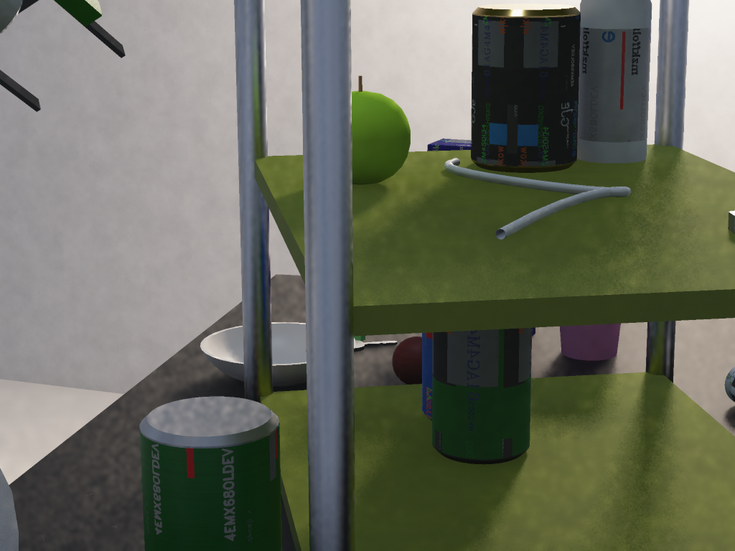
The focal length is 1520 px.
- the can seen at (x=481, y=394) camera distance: 0.988 metres.
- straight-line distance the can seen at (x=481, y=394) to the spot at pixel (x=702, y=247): 0.229 metres.
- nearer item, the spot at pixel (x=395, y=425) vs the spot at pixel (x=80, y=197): The spot at pixel (x=395, y=425).
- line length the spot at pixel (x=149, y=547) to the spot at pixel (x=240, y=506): 0.059 metres.
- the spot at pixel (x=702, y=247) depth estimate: 0.805 metres.
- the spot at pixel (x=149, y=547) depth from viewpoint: 0.805 metres.
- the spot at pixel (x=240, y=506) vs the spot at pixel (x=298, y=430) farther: The spot at pixel (x=298, y=430).
